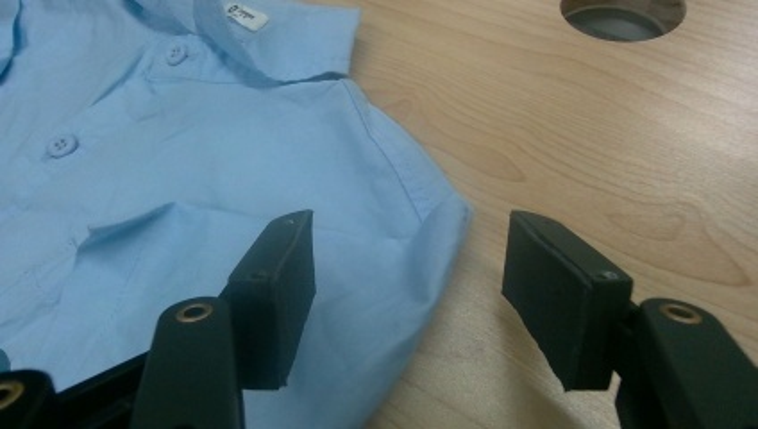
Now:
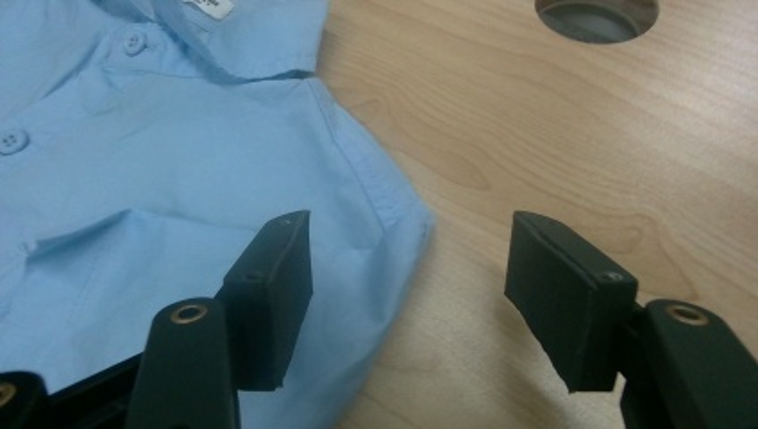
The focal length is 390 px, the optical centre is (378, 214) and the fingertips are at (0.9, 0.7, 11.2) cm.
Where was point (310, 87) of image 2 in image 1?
[345, 87]
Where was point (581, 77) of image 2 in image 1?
[611, 74]
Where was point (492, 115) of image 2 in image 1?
[523, 111]
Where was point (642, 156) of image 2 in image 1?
[679, 146]
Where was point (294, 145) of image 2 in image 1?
[330, 142]
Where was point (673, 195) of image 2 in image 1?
[714, 182]
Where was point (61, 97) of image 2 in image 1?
[108, 104]
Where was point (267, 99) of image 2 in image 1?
[303, 99]
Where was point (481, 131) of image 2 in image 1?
[513, 126]
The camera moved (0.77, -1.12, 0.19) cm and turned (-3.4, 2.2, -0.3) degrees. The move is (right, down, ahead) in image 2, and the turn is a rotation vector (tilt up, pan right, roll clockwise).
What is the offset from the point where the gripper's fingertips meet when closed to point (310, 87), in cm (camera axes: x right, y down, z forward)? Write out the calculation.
Match in image 1: (345, 87)
Lens distortion: small
Corrected for the turn = (345, 87) rotated by (3.4, -2.2, 0.3) degrees = (330, 60)
Disparity in y = 60 - 87 = -27 px
Pixels from centre = 60 - 214 = -154 px
Depth = (focal length · move down - pixels from centre · move ahead) / disparity = (390 · (-1.12) - (-154) · 0.19) / (-27) = (-436.8 - (-29.26)) / (-27) = -407.54 / (-27) = 15.1 cm
Right of the camera = (x - centre x) · depth / focal length = (310 - 378) · 15.1 / 390 = -2.6 cm
Down from the camera = (y - centre y) · depth / focal length = (87 - 214) · 15.1 / 390 = -4.9 cm
From the fingertips = (right, down, depth) - fingertips = (-2.6, -4.9, 15.1) - (0.9, 0.7, 11.2) = (-3.5, -5.6, 3.9) cm
Would the fingertips close on that exact spot? no
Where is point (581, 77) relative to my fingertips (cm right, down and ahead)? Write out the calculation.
Match in image 1: (611, 74)
Lens distortion: small
Corrected for the turn = (611, 74) rotated by (3.4, -2.2, 0.3) degrees = (597, 52)
Disparity in y = 52 - 77 = -25 px
Pixels from centre = 52 - 214 = -162 px
Depth = (focal length · move down - pixels from centre · move ahead) / disparity = (390 · (-1.12) - (-162) · 0.19) / (-25) = (-436.8 - (-30.78)) / (-25) = -406.02 / (-25) = 16.2 cm
Right of the camera = (x - centre x) · depth / focal length = (581 - 378) · 16.2 / 390 = 8.4 cm
Down from the camera = (y - centre y) · depth / focal length = (77 - 214) · 16.2 / 390 = -5.7 cm
From the fingertips = (right, down, depth) - fingertips = (8.4, -5.7, 16.2) - (0.9, 0.7, 11.2) = (7.5, -6.4, 5.0) cm
Would the fingertips close on that exact spot? no
